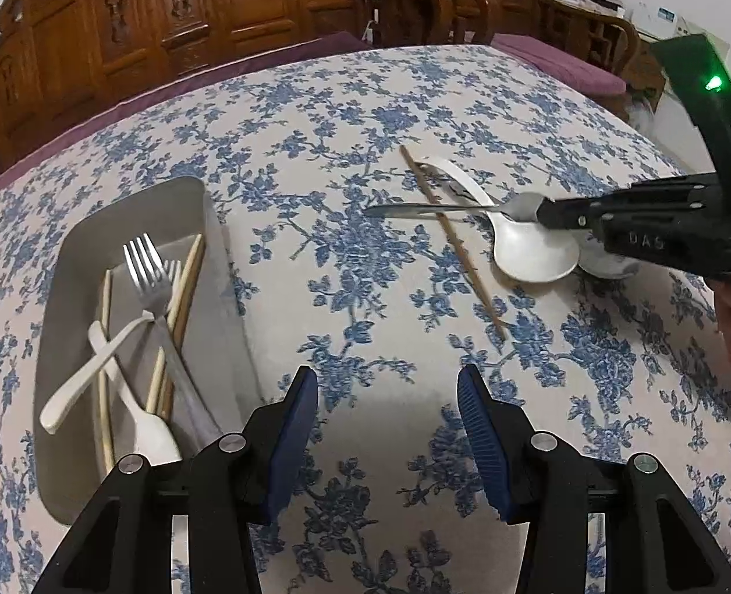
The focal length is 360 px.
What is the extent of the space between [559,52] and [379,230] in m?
1.27

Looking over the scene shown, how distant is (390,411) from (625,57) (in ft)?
4.57

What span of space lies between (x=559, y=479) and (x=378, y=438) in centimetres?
11.6

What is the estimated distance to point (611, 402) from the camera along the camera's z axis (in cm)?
16.6

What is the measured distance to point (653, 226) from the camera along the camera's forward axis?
0.387ft

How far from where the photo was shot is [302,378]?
112 mm

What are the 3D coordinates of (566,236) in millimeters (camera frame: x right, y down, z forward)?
(138, -41, 216)

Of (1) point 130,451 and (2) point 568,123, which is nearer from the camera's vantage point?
(1) point 130,451

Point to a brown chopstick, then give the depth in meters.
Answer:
(457, 247), 0.239 meters

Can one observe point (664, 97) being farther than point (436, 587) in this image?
Yes

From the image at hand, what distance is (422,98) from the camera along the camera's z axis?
1.276 ft

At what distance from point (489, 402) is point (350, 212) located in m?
0.20

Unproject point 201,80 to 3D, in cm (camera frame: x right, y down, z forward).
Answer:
(-47.5, -60.1, 80.1)

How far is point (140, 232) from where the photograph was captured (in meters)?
0.23

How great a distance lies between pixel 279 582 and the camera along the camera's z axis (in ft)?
0.41

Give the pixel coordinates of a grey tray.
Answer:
[70,267]

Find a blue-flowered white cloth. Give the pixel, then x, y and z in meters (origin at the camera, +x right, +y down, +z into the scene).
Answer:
(366, 81), at (-0.002, -0.296, 0.430)

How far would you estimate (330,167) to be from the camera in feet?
0.99

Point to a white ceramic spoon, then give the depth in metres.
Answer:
(535, 253), 0.220 metres

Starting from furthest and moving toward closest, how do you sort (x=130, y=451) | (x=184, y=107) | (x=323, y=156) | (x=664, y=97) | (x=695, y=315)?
(x=664, y=97) → (x=184, y=107) → (x=323, y=156) → (x=695, y=315) → (x=130, y=451)

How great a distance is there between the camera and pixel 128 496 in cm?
5.7
